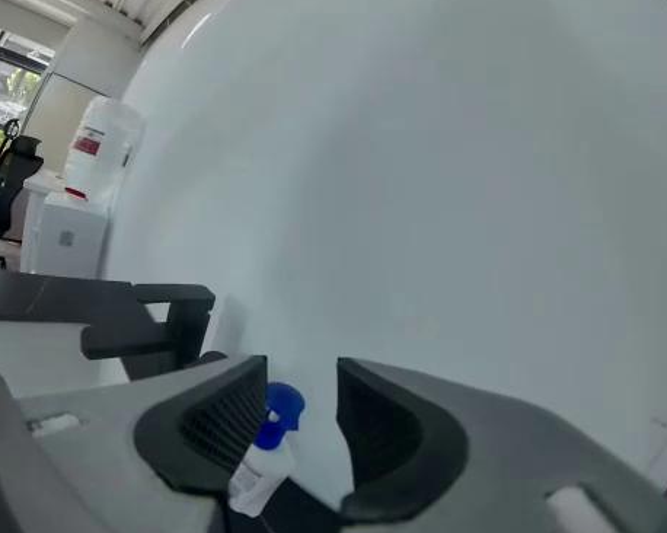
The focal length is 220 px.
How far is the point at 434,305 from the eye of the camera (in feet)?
0.639

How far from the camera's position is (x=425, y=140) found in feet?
0.670

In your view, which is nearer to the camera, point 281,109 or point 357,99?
point 357,99

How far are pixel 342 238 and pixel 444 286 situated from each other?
11.1cm

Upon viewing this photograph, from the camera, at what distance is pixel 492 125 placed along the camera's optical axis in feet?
0.579

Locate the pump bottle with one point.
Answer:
(258, 458)

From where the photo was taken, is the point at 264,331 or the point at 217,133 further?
the point at 217,133

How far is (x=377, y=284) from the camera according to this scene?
0.710 ft

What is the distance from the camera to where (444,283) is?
0.632ft

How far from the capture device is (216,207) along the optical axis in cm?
32.6

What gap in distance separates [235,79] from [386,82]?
0.365m

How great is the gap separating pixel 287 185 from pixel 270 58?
1.048 ft

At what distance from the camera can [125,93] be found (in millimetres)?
1320

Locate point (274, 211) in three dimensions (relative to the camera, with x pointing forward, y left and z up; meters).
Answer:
(0.274, 0.077, 0.072)

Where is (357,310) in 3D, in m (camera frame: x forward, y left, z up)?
(0.222, -0.024, -0.045)

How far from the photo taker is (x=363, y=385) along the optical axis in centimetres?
8.6

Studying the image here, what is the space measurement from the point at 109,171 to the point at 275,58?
0.850 meters

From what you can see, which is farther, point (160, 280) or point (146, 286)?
point (160, 280)
